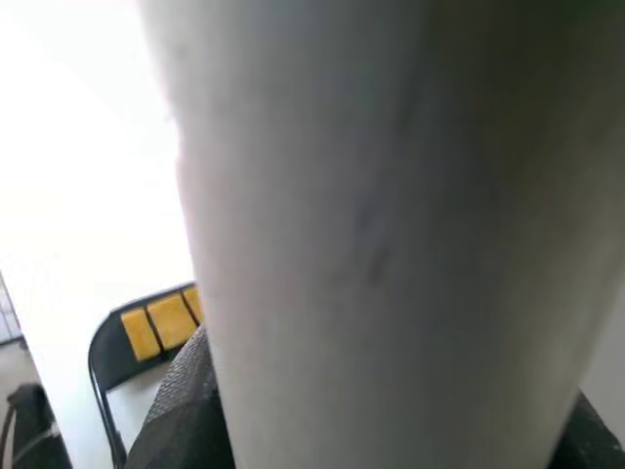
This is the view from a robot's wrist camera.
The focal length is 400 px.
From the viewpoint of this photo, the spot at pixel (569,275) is 54 mm away.
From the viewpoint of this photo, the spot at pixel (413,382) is 51 mm away.
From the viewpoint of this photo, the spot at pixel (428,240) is 44 mm away.
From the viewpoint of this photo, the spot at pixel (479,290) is 47 mm away.
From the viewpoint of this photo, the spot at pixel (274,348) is 53 mm away.
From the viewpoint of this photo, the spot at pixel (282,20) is 40 mm away.
